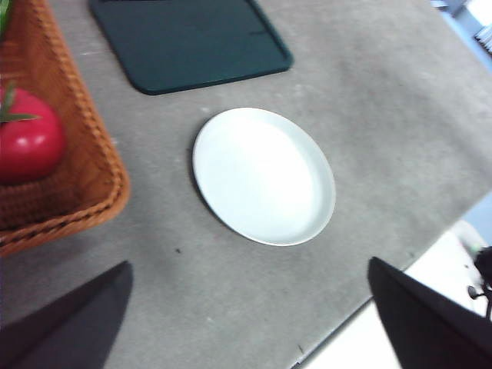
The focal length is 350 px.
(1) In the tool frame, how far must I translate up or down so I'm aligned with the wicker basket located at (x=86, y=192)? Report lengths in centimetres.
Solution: Move 4.8 cm down.
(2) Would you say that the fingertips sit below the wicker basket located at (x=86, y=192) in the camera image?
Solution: Yes.
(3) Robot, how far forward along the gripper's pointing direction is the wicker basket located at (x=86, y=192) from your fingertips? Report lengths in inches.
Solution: Roughly 7.6 in.
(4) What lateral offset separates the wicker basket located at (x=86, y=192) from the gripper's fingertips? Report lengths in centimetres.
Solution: Estimate: 15.2 cm left.
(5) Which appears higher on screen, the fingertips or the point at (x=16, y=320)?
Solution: In the picture, the fingertips appear higher than the point at (x=16, y=320).
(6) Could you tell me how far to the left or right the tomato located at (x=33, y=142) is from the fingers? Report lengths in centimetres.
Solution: 16.8 cm left or so.
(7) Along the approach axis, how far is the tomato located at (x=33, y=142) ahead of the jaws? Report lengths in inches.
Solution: It's 6.2 in.
